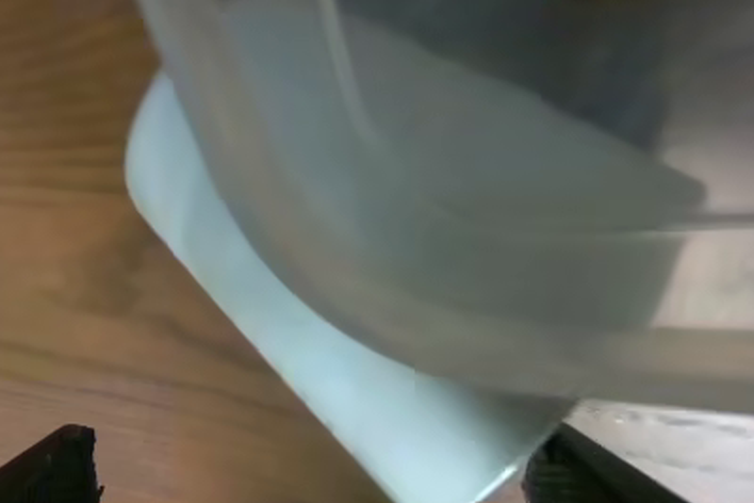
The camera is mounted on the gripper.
Does the container at x=540, y=98 sit on the left-hand side of the gripper in this picture? Return a boolean.
Answer:
false
Given the gripper's current pointing direction, how far ahead of the fingertips is the container at x=540, y=98?
Answer:
about 5.7 cm
Using the camera on my hand, how far up or down is the container at x=540, y=98 from where I point?
Answer:
up: 4.2 cm
